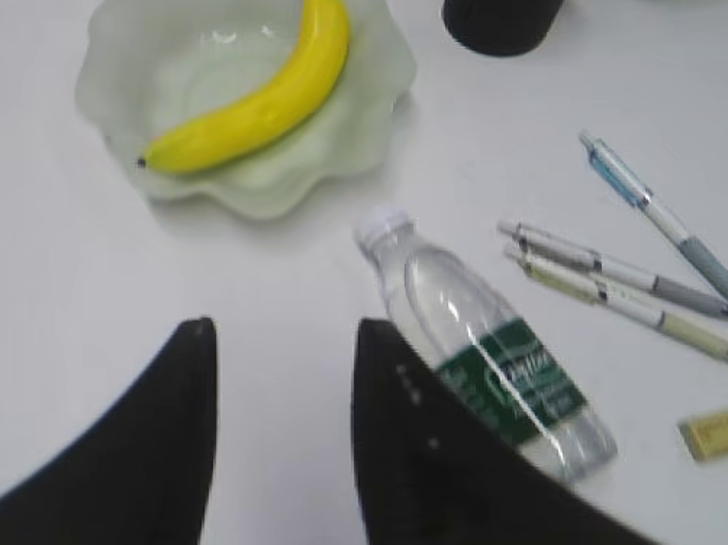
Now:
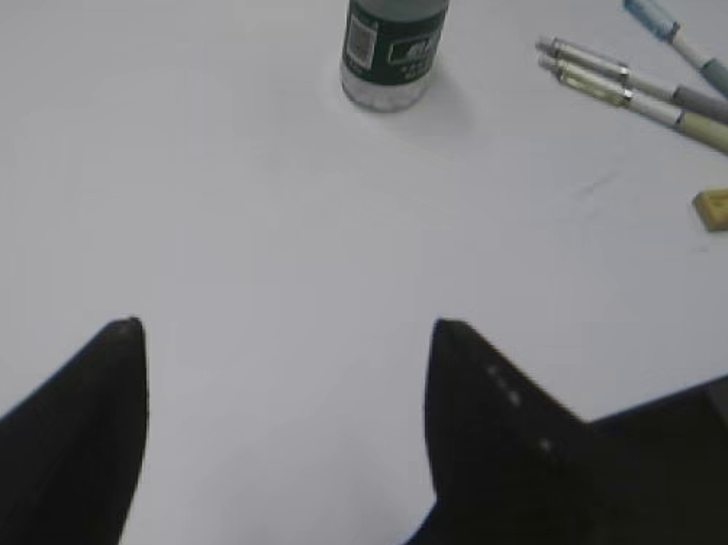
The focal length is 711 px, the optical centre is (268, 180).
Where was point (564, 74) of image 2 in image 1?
[533, 269]
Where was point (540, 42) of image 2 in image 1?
[503, 227]
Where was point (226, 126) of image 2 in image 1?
hidden
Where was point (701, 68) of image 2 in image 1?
[679, 245]
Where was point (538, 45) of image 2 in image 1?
[502, 230]
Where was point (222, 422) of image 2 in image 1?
out of view
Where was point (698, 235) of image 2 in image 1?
[688, 467]
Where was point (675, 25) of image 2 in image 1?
[647, 192]
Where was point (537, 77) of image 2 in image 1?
[506, 274]
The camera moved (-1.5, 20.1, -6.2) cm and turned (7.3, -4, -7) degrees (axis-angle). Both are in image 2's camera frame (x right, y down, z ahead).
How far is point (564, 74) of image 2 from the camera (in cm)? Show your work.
Match in image 1: (533, 269)
Lens distortion: small
Without the rotation = (533, 269) rotated by (-7.3, 4, 7) degrees = (580, 404)
Shift in y = 404 - 74 = 330 px
Pixels from centre = 404 - 180 = 224 px
Depth = (focal length * move down - pixels from centre * move ahead) / shift = (711 * 20.1 - 224 * (-6.2)) / 330 = (14291.1 - (-1388.8)) / 330 = 15679.9 / 330 = 47.5 cm
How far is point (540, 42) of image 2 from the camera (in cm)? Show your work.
Match in image 1: (503, 227)
Lens distortion: small
Without the rotation = (503, 227) rotated by (-7.3, 4, 7) degrees = (551, 355)
Shift in y = 355 - 42 = 313 px
Pixels from centre = 355 - 180 = 175 px
Depth = (focal length * move down - pixels from centre * move ahead) / shift = (711 * 20.1 - 175 * (-6.2)) / 313 = (14291.1 - (-1085)) / 313 = 15376.1 / 313 = 49.1 cm
